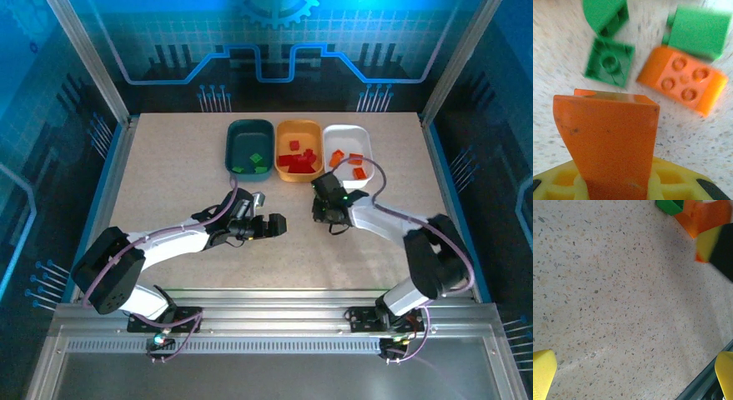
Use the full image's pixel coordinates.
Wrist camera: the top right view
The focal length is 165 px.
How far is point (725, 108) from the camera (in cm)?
12.9
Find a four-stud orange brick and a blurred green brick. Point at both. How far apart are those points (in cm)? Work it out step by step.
Four-stud orange brick: at (682, 79), depth ≈ 11.5 cm
Blurred green brick: at (696, 32), depth ≈ 11.8 cm
Gap across the image ≈ 3.6 cm
Depth gap = 11.8 − 11.5 = 0.3 cm
Straight-line distance = √(gap across the image² + depth gap²) = √(3.6² + 0.3²) = 3.6 cm
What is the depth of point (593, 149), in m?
0.057
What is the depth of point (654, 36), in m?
0.138
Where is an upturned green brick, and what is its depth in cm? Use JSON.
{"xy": [609, 62], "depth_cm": 12.1}
